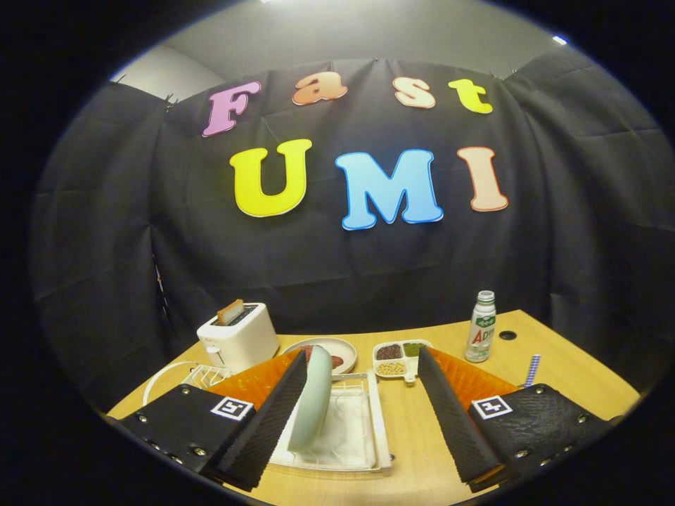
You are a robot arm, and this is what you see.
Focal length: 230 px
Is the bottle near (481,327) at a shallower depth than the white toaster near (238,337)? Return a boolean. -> true
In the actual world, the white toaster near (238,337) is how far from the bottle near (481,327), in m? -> Estimated: 0.501 m.
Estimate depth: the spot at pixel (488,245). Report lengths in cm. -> Maybe 71.8 cm.
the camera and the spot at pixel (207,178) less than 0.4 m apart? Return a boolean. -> false
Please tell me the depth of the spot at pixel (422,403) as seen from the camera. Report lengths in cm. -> 31.3 cm, roughly.
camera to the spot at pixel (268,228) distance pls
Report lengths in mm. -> 784 mm or so.
